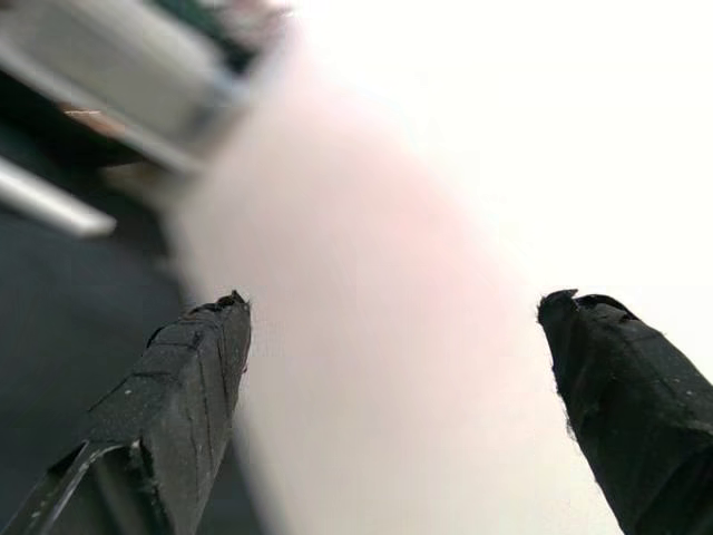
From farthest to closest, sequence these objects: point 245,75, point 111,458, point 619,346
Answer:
point 245,75
point 619,346
point 111,458

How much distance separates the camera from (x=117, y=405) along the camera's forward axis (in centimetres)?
6.3

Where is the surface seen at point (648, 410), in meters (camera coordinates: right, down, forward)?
(0.043, 0.022, 0.068)

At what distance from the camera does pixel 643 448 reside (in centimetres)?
6.9

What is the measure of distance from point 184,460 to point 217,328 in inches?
0.96

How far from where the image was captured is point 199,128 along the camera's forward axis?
75.9 cm

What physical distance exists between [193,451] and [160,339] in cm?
2.0

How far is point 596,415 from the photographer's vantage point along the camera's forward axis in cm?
8.2

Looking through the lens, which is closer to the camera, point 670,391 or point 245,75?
point 670,391

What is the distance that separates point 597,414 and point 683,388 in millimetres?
18

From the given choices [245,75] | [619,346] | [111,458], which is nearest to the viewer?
[111,458]

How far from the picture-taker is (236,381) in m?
0.095

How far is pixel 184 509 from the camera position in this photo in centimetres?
6.9

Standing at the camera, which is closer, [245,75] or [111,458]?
[111,458]

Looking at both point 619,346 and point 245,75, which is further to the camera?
point 245,75

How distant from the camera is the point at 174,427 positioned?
0.215 ft

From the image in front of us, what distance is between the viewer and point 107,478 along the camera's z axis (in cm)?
5.6

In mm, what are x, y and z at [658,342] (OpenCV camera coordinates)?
(51, 14, 77)

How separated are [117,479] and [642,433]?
75 mm

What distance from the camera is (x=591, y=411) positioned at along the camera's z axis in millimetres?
84

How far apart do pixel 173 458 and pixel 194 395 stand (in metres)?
0.010

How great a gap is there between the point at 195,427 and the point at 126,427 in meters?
0.015

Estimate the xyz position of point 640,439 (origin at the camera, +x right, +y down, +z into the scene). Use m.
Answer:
(0.043, 0.028, 0.070)
